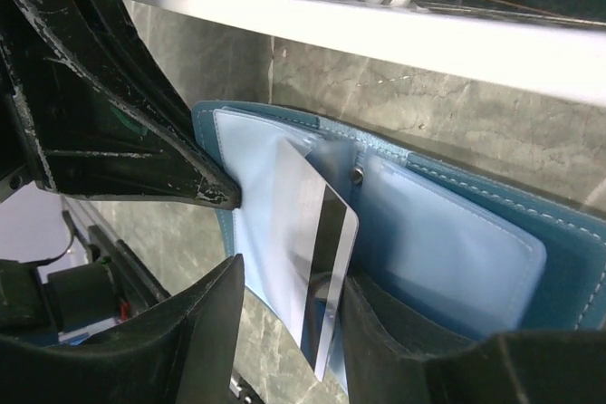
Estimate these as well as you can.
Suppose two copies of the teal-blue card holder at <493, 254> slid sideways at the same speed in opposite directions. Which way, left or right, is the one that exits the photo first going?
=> right
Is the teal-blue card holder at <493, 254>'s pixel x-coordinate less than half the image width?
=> no
